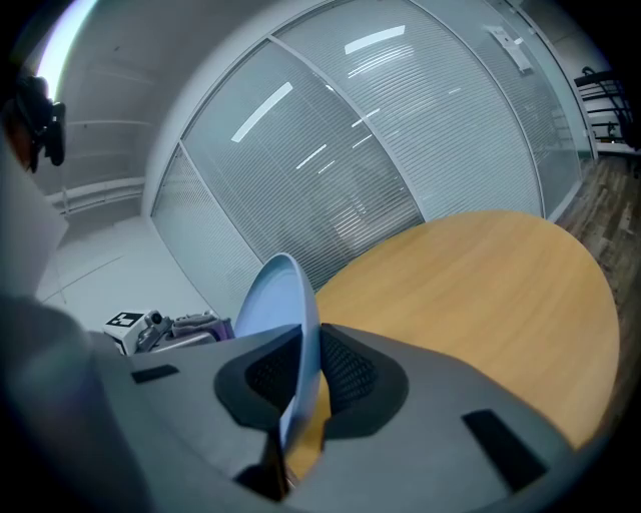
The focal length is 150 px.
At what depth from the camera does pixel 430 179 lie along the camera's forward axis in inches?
26.58

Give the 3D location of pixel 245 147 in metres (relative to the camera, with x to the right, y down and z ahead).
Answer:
(-0.482, -0.687, 0.828)

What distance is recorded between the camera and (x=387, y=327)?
341mm

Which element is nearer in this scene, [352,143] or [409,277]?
[409,277]

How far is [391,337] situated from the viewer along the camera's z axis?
0.31 meters

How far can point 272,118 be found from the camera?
0.73 meters

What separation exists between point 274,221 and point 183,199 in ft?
3.27

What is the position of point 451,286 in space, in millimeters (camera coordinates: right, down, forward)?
(334, 87, 303)

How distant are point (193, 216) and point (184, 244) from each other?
39.9 centimetres

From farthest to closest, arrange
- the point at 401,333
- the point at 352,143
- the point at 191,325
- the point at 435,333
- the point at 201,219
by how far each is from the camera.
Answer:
the point at 201,219
the point at 352,143
the point at 401,333
the point at 435,333
the point at 191,325

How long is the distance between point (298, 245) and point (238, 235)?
49.2 centimetres

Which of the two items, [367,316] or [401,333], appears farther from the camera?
[367,316]

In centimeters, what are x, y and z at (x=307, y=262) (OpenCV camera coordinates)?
(-7.5, 7.4, 104.2)

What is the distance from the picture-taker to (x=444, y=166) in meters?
0.63

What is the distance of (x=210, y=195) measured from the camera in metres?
0.99

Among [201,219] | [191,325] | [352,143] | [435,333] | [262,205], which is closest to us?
[191,325]

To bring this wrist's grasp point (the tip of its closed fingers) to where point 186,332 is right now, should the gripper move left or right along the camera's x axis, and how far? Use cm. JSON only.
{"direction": "left", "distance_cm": 15.9}

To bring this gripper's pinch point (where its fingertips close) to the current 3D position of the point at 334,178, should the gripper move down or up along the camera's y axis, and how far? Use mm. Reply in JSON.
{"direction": "up", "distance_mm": 467}

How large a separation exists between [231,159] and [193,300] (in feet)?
5.29

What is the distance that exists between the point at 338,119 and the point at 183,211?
1.50 meters

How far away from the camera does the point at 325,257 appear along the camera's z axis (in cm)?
100.1

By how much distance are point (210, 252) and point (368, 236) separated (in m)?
1.34

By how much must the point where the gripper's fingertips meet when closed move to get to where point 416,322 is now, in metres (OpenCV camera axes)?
(0.232, 0.110, 0.188)

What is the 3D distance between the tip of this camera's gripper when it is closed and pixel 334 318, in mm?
464

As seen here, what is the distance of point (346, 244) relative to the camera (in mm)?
937

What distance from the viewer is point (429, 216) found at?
0.74 metres

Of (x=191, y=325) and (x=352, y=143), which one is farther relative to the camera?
(x=352, y=143)
